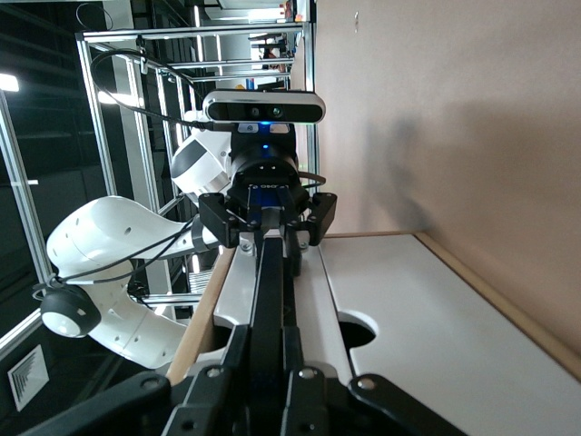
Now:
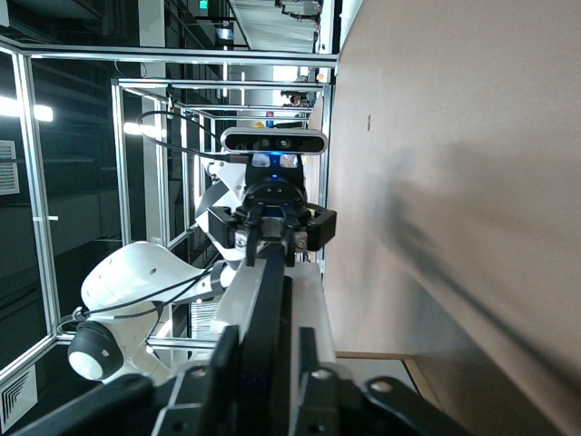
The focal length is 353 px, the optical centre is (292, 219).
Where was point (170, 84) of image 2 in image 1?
[140, 36]
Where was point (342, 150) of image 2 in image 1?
[328, 75]
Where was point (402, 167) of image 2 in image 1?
[398, 38]
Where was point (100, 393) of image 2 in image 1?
on the gripper
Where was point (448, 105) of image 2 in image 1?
out of view
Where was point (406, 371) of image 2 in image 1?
[417, 240]
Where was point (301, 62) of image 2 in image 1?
out of view
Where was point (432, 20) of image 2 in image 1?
out of view
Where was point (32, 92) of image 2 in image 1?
out of view
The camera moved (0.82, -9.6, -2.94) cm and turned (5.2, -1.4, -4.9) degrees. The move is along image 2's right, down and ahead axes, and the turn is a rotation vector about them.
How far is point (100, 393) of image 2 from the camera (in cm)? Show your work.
Match in image 1: it moves with the camera, so can't triangulate
Depth by eye: about 10.5 cm
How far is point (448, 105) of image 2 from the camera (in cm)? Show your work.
Match in image 1: out of view, so can't triangulate
Depth by eye: about 31.8 cm
